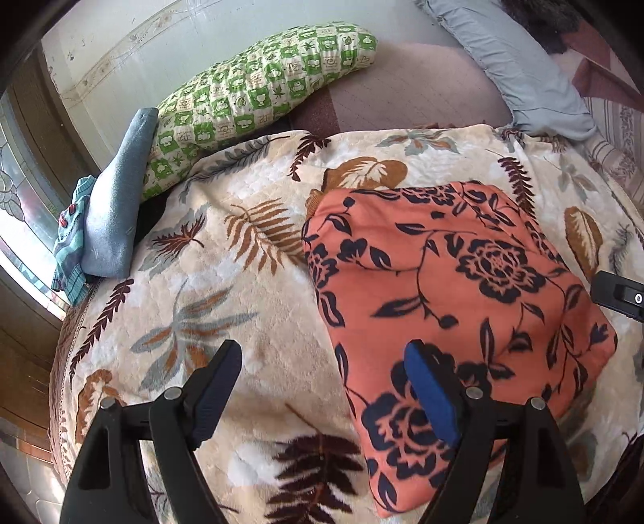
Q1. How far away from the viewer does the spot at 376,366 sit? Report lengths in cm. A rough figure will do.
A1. 14

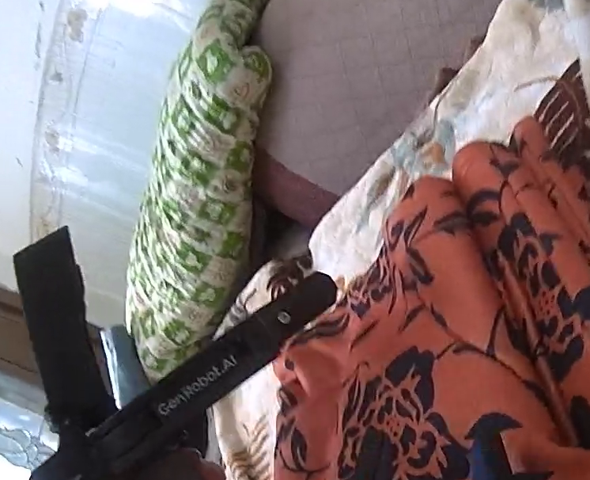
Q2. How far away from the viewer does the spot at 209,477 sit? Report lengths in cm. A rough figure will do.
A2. 19

